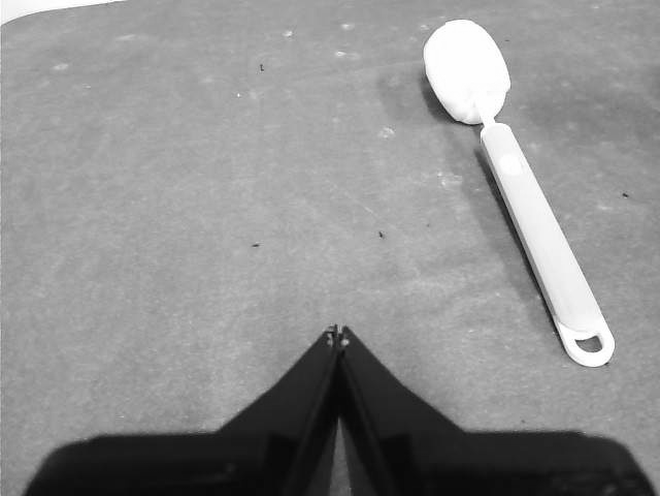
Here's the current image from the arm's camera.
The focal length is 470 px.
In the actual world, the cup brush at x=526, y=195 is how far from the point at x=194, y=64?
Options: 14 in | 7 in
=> 14 in
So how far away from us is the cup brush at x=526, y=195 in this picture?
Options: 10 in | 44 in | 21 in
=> 10 in
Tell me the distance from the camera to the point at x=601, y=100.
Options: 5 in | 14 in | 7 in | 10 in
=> 14 in
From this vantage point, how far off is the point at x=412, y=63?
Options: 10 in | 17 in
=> 17 in
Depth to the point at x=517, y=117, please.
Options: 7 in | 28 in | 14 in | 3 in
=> 14 in
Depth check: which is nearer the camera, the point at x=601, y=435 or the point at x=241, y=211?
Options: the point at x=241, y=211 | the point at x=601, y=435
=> the point at x=601, y=435
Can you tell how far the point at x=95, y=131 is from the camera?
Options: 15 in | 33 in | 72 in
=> 15 in
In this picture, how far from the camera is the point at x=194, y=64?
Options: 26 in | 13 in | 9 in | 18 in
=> 18 in
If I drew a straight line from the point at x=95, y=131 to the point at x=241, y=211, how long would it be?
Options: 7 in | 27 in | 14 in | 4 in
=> 7 in
